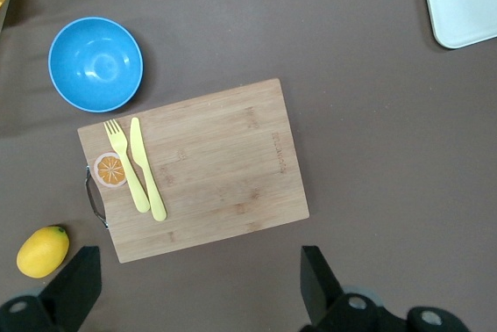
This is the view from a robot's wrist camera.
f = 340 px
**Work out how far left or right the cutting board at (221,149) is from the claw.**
Close to 0.7 cm to the right.

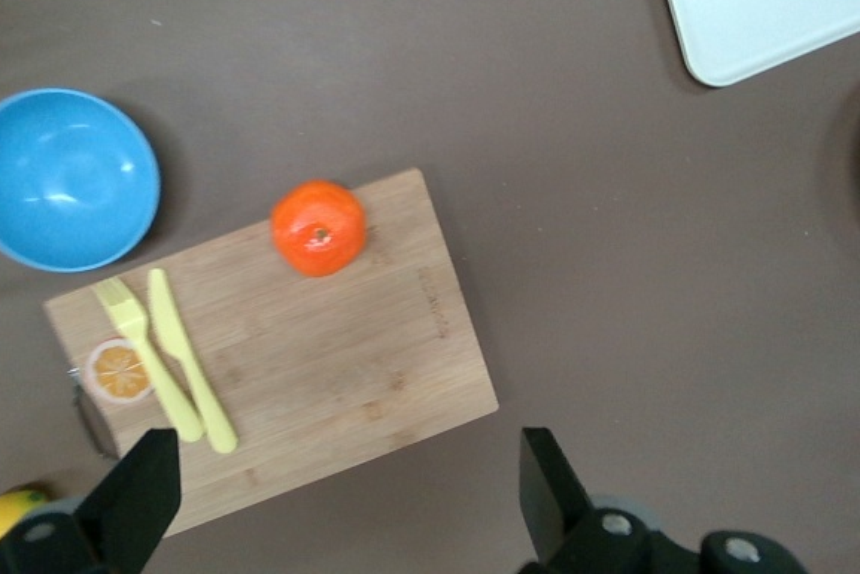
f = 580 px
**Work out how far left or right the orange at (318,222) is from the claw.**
Close to 4.2 cm to the left.

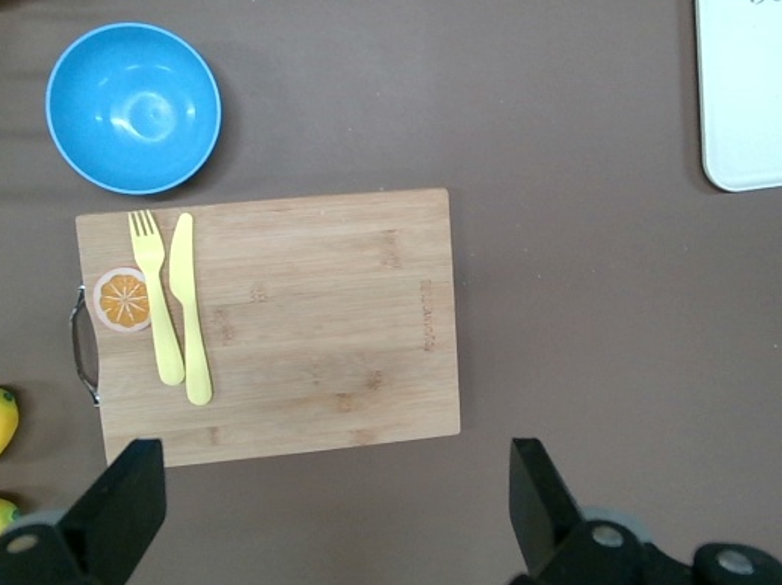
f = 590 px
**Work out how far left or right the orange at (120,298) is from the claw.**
Close to 21.3 cm to the left.

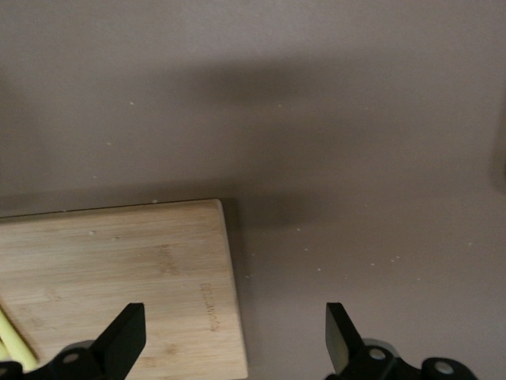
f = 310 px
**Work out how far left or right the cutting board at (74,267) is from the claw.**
Close to 16.1 cm to the left.

